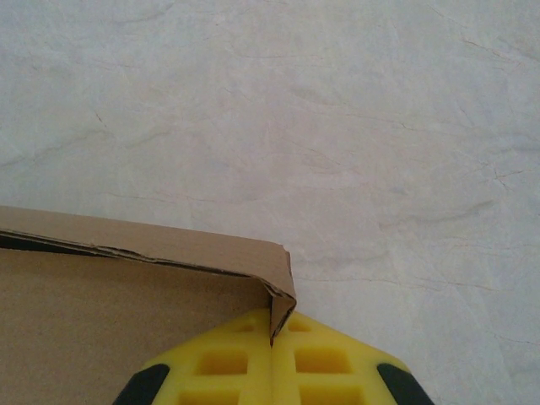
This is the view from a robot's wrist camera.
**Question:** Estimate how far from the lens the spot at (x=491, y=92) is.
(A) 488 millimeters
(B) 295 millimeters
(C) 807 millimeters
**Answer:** B

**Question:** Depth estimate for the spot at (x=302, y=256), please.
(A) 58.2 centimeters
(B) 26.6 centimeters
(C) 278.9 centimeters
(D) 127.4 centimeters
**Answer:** B

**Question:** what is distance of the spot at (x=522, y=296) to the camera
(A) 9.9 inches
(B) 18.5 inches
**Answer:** A

